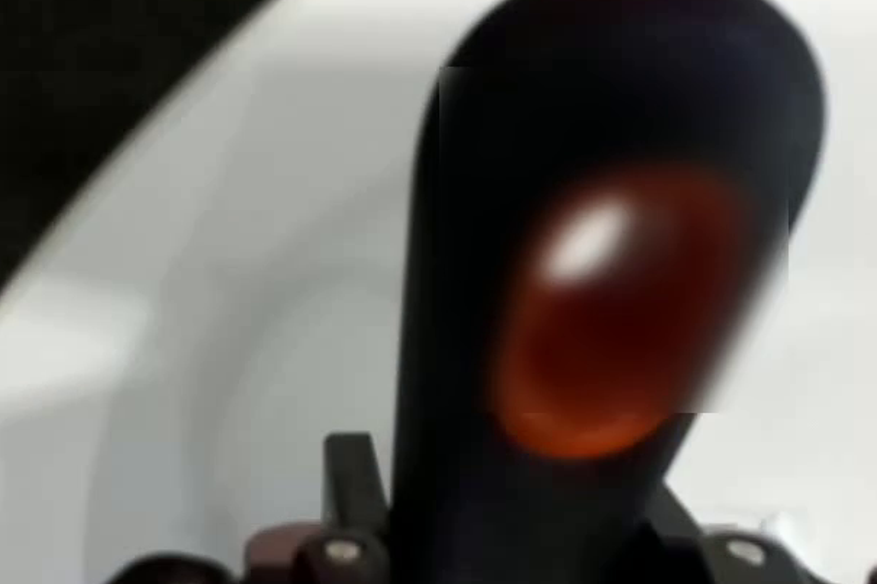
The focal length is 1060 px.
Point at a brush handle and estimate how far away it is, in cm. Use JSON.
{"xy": [595, 560], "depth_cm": 13.1}
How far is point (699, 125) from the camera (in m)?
0.083
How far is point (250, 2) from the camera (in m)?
0.925
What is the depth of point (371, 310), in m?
0.242
